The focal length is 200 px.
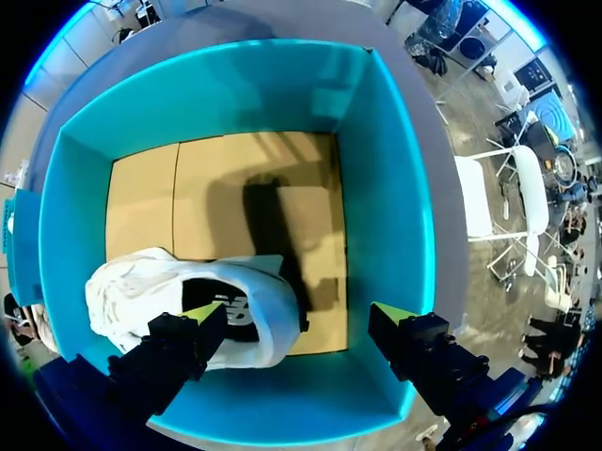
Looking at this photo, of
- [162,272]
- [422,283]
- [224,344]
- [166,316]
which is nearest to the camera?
[166,316]

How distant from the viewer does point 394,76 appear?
26.7 centimetres

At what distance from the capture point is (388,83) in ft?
0.332

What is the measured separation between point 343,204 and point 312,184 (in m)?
0.044

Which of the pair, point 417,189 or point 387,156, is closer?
point 417,189

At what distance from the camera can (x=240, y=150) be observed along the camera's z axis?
0.227 m

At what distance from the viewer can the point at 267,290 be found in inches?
4.91

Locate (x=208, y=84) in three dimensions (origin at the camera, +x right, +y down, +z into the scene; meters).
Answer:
(-0.083, -0.133, 0.131)

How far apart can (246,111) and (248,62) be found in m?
0.071

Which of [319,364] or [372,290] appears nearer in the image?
[372,290]

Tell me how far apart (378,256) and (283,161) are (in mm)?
155

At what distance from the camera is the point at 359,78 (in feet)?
0.445

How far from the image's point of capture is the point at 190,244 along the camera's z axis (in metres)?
0.213

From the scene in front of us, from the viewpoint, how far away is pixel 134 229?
0.206 m

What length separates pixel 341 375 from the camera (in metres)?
0.162

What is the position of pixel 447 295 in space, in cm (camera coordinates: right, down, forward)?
(24.0, 10.6, 24.4)

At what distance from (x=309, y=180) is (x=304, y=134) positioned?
6.5 centimetres

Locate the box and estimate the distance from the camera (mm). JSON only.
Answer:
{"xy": [381, 188], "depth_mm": 141}
